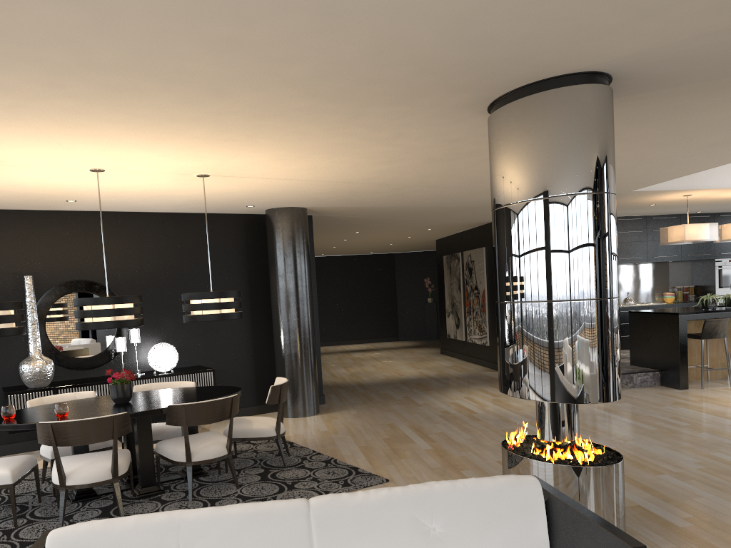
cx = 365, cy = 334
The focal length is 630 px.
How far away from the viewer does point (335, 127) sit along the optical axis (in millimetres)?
4323

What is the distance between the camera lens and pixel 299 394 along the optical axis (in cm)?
824

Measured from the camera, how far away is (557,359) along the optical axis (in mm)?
3638

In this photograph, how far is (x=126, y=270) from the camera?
7.69 meters

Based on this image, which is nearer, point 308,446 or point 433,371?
point 308,446

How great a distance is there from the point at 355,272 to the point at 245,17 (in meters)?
16.7

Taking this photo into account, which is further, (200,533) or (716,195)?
(716,195)

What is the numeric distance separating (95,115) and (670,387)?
8.12 meters

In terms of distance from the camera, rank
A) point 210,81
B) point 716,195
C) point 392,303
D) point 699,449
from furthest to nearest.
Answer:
point 392,303 → point 716,195 → point 699,449 → point 210,81

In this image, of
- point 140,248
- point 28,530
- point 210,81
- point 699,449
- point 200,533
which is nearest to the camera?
point 200,533

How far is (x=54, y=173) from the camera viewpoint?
5.27m

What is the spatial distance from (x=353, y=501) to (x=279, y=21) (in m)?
1.98

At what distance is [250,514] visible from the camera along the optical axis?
240cm

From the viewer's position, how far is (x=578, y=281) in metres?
3.54

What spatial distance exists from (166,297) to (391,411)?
10.6 feet

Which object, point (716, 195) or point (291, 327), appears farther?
point (716, 195)

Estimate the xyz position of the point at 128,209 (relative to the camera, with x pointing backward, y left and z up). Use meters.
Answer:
(-7.51, 2.82, 1.49)

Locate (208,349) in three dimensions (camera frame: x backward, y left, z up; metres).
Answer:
(-8.25, 2.06, -0.20)

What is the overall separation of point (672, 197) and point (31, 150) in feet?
27.9

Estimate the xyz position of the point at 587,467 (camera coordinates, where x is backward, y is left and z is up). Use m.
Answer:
(-3.61, -1.27, -0.76)

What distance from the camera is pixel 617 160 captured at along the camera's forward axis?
6125 mm

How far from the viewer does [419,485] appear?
2.57 meters

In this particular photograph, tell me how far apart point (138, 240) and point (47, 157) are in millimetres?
3068
